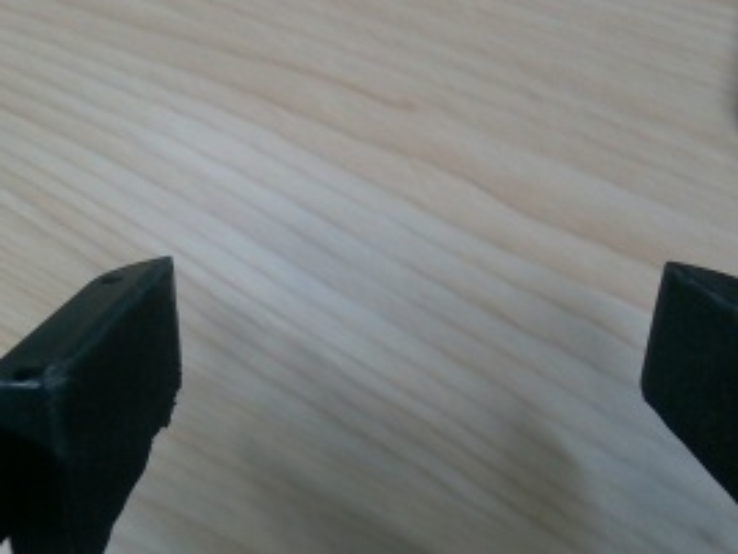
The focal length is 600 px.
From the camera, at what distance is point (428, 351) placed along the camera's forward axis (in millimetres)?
128

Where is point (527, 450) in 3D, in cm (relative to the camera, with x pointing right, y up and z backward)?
(3.1, -3.4, -11.8)

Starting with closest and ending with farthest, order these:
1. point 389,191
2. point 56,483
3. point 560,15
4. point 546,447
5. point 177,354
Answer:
1. point 56,483
2. point 177,354
3. point 546,447
4. point 389,191
5. point 560,15

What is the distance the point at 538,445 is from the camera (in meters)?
0.12

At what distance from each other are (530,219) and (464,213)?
0.02m

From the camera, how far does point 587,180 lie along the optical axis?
5.95 inches

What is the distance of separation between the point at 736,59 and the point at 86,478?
0.19m

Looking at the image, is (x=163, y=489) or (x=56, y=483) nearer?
(x=56, y=483)

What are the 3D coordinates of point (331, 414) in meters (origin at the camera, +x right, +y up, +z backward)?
(-0.008, -0.028, -0.121)

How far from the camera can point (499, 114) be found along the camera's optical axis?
0.16 metres

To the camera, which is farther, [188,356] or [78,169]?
[78,169]

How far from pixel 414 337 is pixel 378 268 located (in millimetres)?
19

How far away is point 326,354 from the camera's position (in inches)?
5.02

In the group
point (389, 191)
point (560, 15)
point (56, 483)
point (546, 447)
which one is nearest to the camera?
point (56, 483)

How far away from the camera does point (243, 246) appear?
14.0 cm

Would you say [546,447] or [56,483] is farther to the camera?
[546,447]

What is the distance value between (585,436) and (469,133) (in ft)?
0.27

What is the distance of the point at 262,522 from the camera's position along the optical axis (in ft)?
0.36

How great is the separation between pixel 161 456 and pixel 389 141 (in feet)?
0.30

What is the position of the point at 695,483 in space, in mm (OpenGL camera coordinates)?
(62, -39, -116)

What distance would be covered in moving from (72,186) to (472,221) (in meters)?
0.10

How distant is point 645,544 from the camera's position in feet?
0.36

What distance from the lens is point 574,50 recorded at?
0.17m
